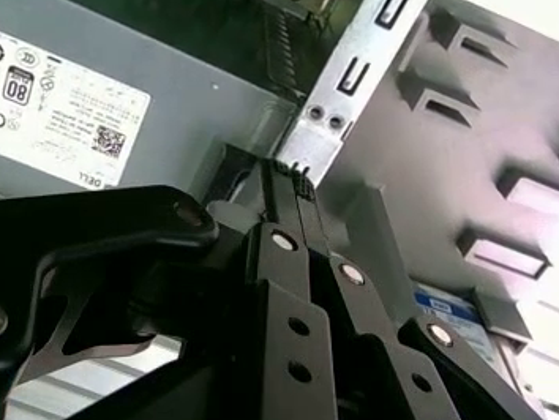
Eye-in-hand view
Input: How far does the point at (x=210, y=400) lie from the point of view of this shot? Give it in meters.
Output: 0.082 m
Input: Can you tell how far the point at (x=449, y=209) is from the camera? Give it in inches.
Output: 16.0 in
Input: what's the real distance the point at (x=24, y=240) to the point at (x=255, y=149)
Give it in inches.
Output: 5.3 in
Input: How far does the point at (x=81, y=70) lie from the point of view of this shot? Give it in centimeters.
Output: 20.2 cm
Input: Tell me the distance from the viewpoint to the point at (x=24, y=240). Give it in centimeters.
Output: 8.8 cm
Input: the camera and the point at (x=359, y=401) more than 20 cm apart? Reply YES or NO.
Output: NO
